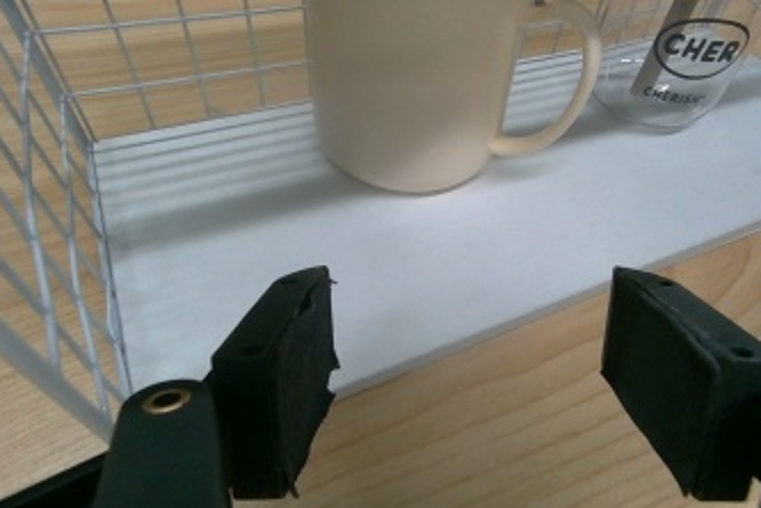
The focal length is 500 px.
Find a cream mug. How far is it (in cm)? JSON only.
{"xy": [412, 58], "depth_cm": 16.6}
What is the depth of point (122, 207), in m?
0.198
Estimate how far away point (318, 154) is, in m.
0.227
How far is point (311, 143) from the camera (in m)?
0.231
